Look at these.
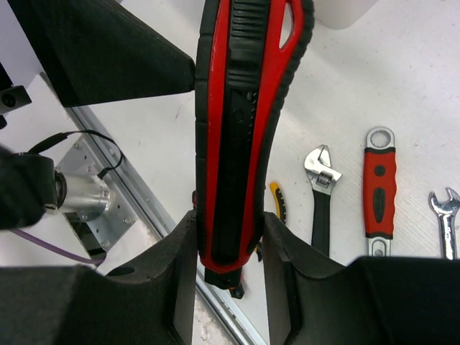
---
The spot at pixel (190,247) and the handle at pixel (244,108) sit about 2 inches from each other.
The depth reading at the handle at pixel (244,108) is 4 inches.
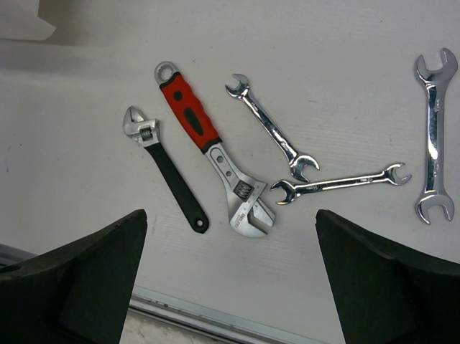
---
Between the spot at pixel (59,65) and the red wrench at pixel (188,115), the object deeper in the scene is the spot at pixel (59,65).
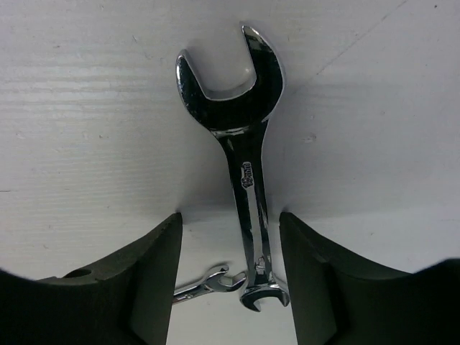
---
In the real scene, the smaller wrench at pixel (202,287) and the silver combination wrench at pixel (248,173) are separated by 4 inches, point to point.
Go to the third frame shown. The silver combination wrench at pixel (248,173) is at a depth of 5 inches.
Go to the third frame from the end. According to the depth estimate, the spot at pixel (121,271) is 3 inches from the camera.
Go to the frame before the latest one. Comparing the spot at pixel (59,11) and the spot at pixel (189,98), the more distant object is the spot at pixel (59,11).
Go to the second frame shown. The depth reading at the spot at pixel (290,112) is 13 inches.
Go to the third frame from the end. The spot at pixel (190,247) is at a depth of 4 inches.
